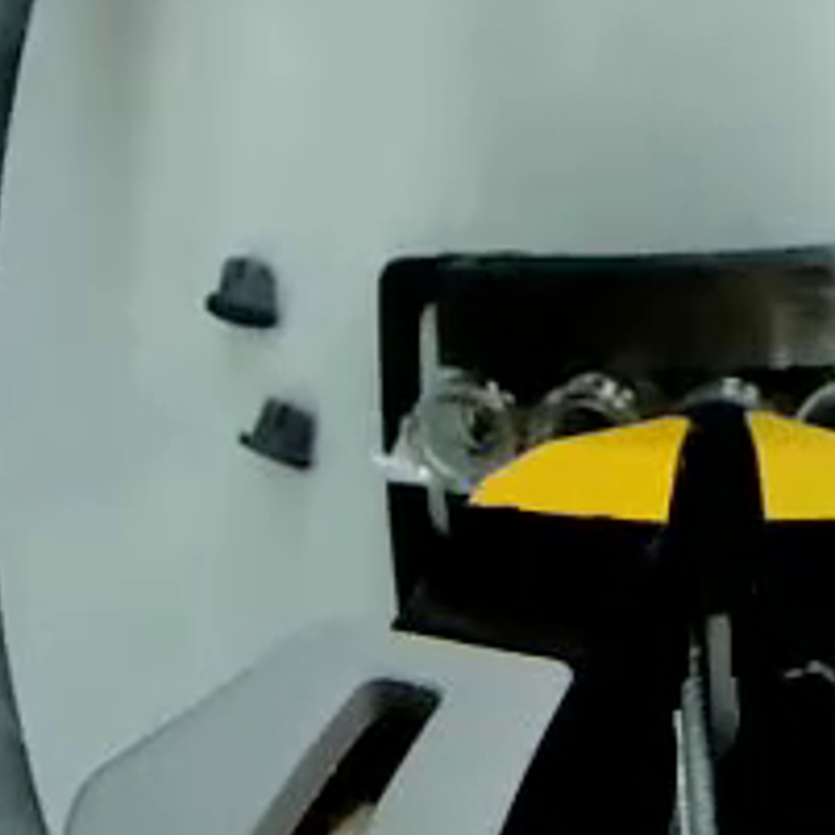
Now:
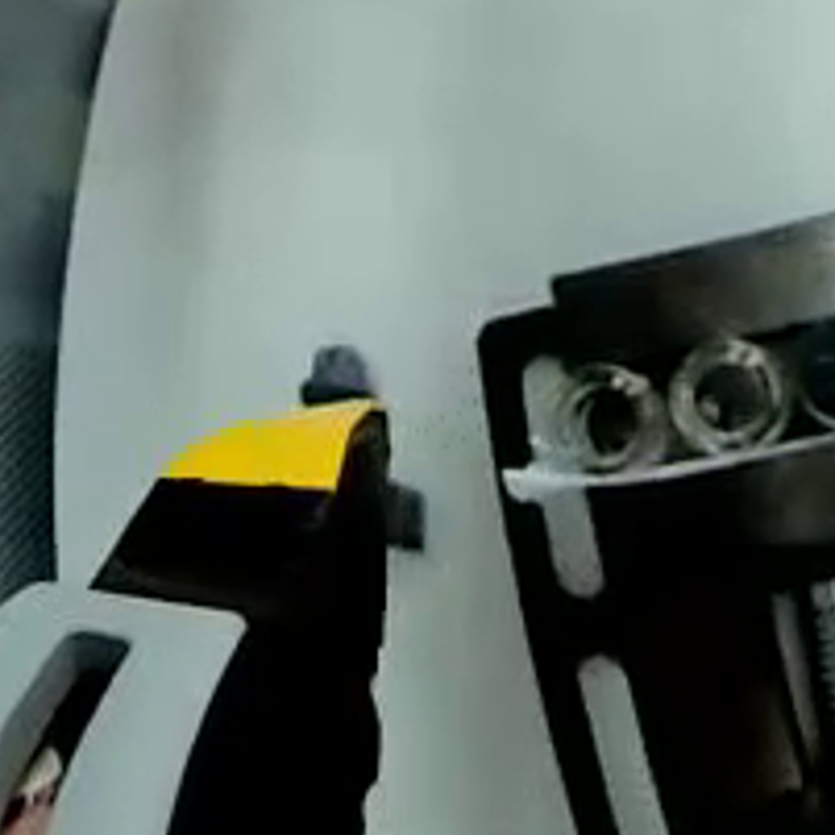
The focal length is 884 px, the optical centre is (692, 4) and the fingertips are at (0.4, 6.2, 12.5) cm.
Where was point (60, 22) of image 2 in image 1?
out of view
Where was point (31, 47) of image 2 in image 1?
out of view
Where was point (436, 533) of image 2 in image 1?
[324, 457]
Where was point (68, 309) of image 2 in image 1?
[13, 154]
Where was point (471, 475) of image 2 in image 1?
[360, 412]
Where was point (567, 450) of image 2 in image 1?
[428, 453]
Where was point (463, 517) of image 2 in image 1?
[349, 449]
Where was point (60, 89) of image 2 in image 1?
out of view
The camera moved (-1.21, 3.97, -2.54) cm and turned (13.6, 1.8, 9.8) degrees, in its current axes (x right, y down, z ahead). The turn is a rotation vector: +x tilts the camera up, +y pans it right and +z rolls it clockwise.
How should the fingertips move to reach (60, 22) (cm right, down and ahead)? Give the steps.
In image 1: out of view, so can't triangulate
Estimated depth ≈ 25.6 cm
Right of the camera ≈ -22.5 cm
Down from the camera ≈ 0.6 cm
From the fingertips = (right, down, depth) − fingertips = (-22.5, 0.6, 25.6) − (0.4, 6.2, 12.5) = (-22.9, -5.6, 13.1) cm
Between the fingers? no
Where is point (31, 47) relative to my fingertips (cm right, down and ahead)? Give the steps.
In image 1: out of view, so can't triangulate
Estimated depth ≈ 24.6 cm
Right of the camera ≈ -23.2 cm
Down from the camera ≈ 1.5 cm
From the fingertips = (right, down, depth) − fingertips = (-23.2, 1.5, 24.6) − (0.4, 6.2, 12.5) = (-23.6, -4.7, 12.1) cm
Between the fingers? no
